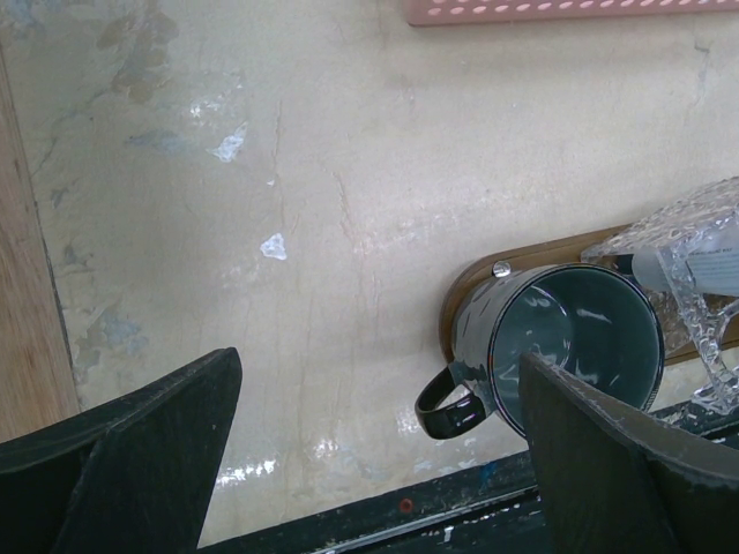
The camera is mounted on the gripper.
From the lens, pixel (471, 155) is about 33.9 centimeters away.
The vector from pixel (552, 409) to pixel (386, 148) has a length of 25.4 centimeters.
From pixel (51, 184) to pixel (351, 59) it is 20.3 centimeters.
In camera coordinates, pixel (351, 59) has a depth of 33.1 centimeters.
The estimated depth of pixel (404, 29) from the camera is 33.3 centimeters.
